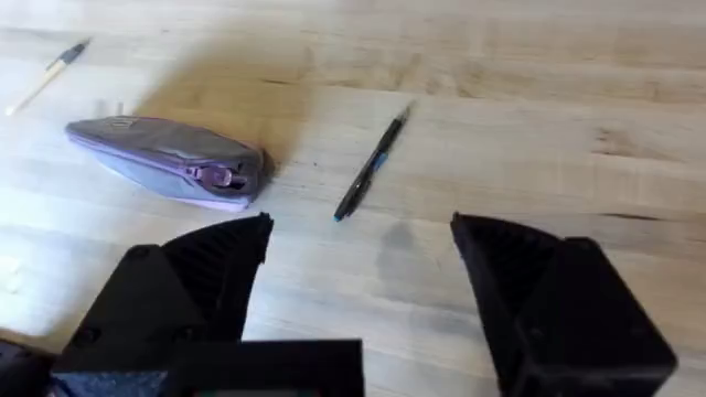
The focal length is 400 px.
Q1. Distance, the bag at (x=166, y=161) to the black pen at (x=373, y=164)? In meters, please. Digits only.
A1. 0.21

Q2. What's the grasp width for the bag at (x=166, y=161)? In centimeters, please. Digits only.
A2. 8

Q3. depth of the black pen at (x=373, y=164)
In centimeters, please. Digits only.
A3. 45

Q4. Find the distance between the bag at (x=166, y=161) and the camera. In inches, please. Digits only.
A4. 16

